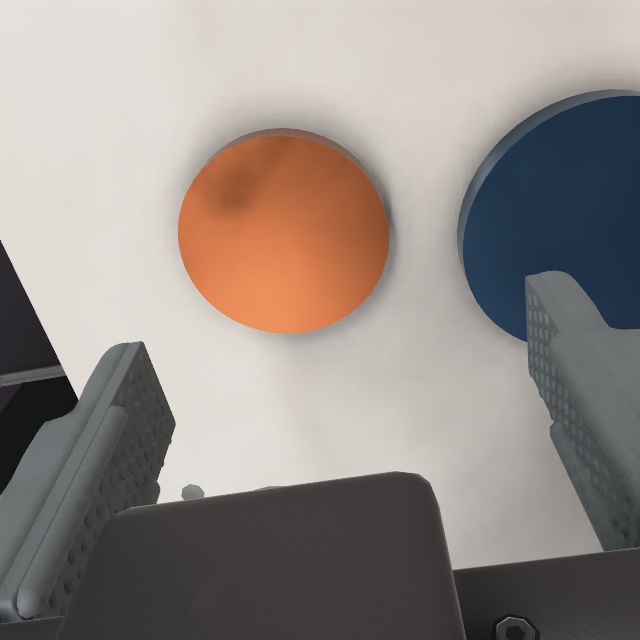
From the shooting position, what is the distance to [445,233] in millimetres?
232

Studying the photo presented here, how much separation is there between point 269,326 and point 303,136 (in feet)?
0.24

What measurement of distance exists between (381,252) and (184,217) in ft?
0.23

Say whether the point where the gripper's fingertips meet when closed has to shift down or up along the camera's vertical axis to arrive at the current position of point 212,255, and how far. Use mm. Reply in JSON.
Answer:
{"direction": "up", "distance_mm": 32}

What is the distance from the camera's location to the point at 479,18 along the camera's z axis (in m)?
0.20

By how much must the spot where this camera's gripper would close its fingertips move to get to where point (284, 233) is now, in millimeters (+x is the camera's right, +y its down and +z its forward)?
(-17, -40, 62)

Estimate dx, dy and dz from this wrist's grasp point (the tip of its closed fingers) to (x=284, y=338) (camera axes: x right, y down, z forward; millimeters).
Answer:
(-19, -1, 98)

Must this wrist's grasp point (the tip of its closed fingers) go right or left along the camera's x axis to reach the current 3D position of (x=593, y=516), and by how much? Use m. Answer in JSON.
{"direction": "right", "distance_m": 0.045}

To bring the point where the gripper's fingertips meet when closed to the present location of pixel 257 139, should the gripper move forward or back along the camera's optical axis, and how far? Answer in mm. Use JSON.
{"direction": "forward", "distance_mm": 46}

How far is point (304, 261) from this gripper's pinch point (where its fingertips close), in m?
0.07

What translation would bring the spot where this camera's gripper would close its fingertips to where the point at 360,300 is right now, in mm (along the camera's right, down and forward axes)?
(11, -16, 75)

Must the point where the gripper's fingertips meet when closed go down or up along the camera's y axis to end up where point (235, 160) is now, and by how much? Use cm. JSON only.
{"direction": "up", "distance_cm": 6.3}

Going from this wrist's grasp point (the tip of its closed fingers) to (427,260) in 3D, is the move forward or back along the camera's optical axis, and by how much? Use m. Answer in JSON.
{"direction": "forward", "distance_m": 0.080}

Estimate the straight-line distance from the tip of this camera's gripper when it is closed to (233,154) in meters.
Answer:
0.09

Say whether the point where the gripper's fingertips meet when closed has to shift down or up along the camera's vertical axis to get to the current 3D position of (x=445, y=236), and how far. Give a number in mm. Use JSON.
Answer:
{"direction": "up", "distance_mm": 41}

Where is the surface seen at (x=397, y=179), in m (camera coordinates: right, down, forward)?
(0.028, -0.051, 0.222)

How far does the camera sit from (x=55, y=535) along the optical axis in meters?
0.10

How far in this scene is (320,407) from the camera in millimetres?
274

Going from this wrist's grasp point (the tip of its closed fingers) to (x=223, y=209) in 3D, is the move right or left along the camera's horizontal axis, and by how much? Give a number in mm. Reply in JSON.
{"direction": "left", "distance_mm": 38}
